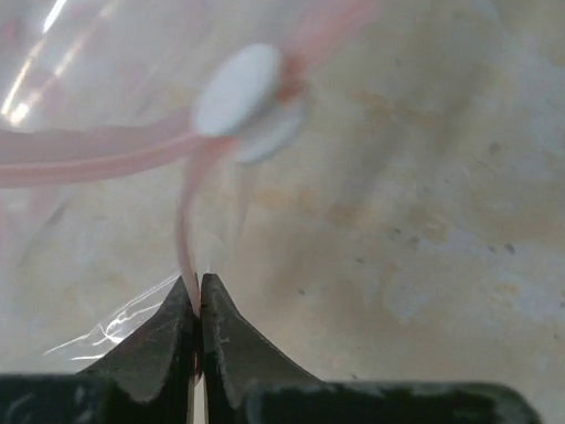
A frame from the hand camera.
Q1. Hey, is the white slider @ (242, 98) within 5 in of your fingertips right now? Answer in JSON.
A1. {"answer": true}

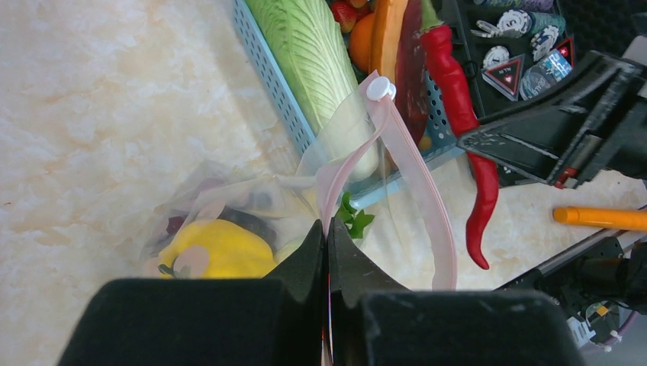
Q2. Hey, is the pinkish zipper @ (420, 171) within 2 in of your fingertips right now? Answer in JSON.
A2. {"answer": false}

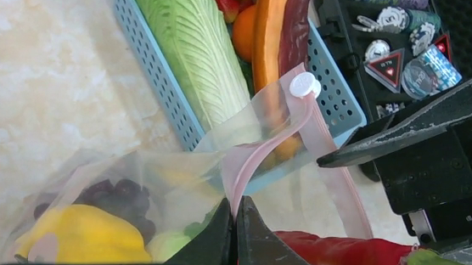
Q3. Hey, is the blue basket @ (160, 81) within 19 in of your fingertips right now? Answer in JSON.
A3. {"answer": true}

